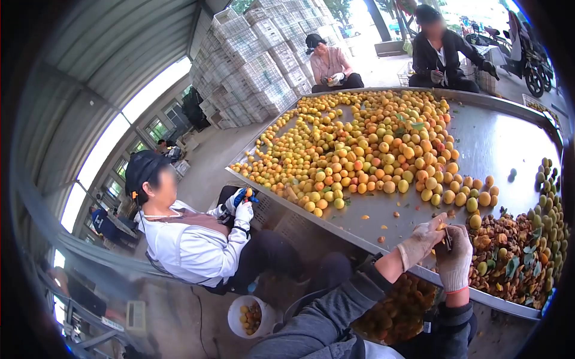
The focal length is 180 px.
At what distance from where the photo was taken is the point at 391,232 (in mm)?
519

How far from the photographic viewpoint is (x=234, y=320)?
744 mm

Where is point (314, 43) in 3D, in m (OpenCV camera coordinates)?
(0.169, -1.246, 1.318)

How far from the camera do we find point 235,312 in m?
0.78

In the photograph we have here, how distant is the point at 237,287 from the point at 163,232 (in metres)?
0.46

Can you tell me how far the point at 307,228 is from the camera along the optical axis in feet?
3.40

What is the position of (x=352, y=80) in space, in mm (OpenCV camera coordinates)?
(519, -923, 1450)

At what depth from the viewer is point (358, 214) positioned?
24.83 inches

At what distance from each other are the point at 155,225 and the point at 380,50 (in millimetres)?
4790

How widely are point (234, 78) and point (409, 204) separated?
10.064ft

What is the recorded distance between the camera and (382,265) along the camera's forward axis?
0.924ft

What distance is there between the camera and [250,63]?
2363 millimetres

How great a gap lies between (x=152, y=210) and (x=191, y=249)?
0.22 m

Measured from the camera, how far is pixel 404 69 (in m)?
1.68

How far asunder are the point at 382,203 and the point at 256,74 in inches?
107.14

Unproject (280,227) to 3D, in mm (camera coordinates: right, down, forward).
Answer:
(-88, 268, 1034)

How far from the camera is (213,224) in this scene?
2.571 feet
